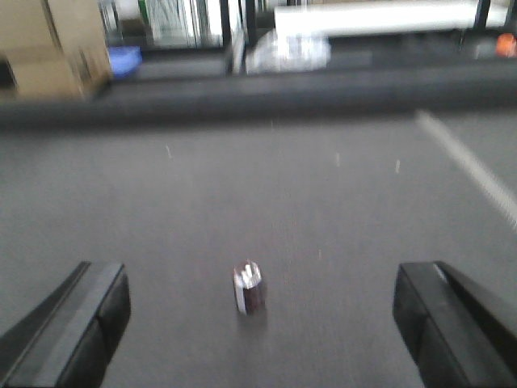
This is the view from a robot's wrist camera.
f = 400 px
Prompt: How wide do my fingers need to spread to hold the cylindrical capacitor? Reply in plain English.
Response: I'd say 3.2 centimeters.

Prompt: So how long's the cylindrical capacitor? Reply in plain English.
Response: 5.1 centimeters end to end.

